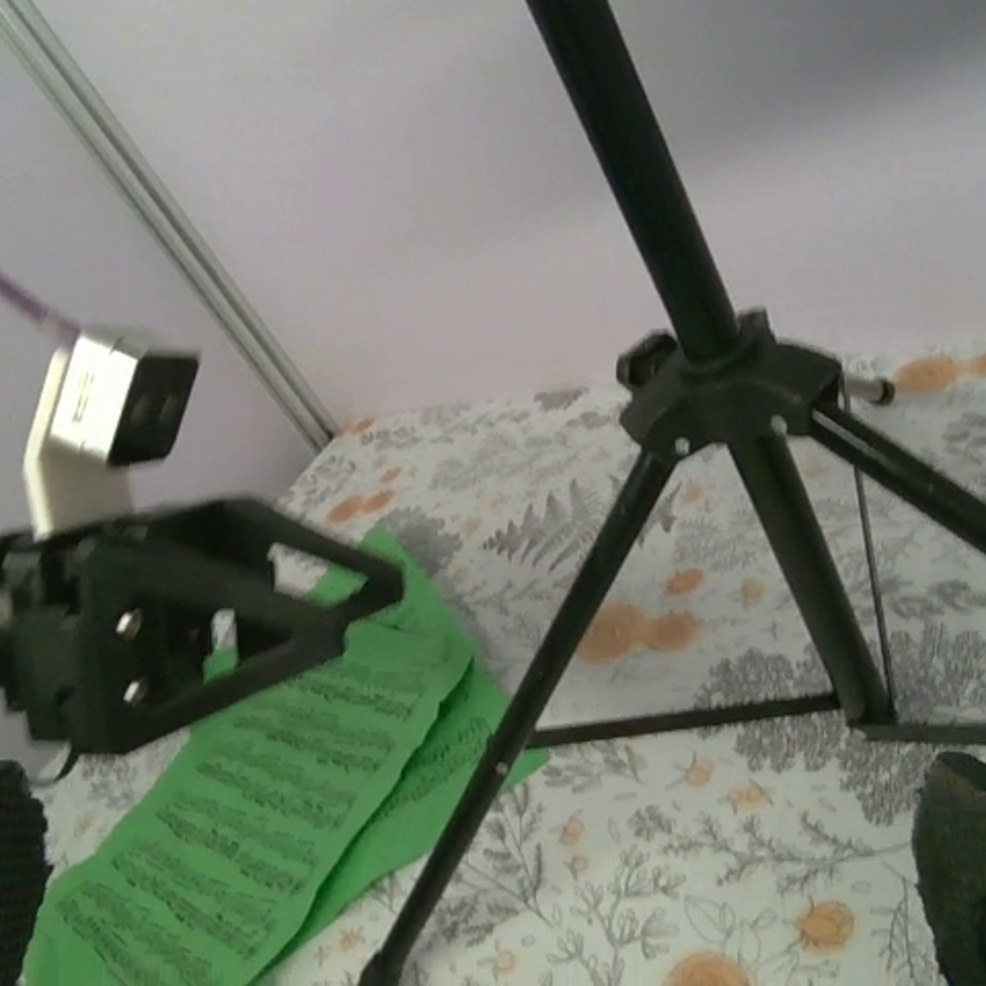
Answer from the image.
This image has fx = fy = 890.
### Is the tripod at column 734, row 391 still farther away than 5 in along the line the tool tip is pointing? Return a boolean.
true

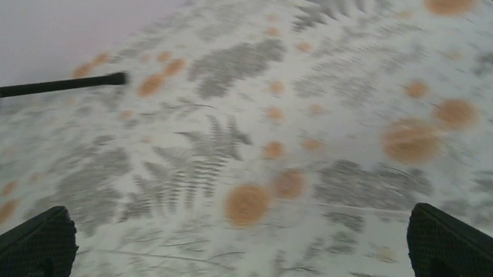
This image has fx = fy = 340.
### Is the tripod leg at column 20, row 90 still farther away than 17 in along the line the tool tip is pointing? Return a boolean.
false

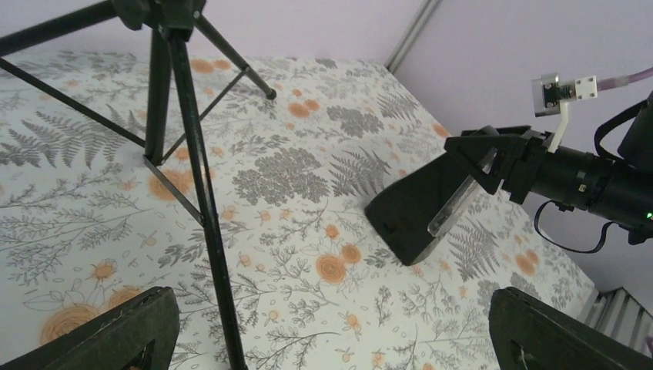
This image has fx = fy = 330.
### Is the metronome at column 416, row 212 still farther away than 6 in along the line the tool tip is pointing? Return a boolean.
true

